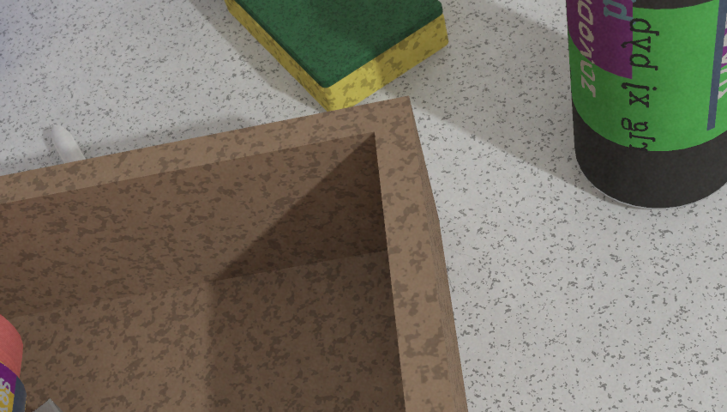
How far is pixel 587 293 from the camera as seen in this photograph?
393 mm

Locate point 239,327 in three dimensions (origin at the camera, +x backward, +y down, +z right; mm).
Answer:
(-412, 48, -49)

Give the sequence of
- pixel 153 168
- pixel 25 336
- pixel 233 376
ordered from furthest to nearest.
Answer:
pixel 25 336 → pixel 233 376 → pixel 153 168

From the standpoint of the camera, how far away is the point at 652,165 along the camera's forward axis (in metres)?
0.38

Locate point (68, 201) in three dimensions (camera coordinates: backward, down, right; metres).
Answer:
(-0.380, -0.002, -0.109)

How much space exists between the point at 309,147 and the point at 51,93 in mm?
212

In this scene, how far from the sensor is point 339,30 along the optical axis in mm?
469

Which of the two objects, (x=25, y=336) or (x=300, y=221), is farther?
(x=25, y=336)

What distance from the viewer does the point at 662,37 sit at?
33.1 centimetres

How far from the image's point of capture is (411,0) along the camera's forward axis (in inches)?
18.56

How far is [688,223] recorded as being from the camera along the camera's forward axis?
1.322ft

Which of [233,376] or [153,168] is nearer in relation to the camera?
[153,168]

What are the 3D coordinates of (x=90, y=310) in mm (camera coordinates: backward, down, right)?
(-432, 44, -114)

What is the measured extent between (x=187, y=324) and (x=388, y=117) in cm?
12.4

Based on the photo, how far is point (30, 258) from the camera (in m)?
0.41

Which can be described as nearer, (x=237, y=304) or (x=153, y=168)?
(x=153, y=168)

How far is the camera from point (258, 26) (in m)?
0.49

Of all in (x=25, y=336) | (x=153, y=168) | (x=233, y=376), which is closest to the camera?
(x=153, y=168)

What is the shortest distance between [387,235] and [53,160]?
225 mm

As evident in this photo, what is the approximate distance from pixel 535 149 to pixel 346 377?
129 mm

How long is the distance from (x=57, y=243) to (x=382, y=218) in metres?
0.13

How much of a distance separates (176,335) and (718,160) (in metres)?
0.22

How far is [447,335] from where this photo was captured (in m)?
0.33
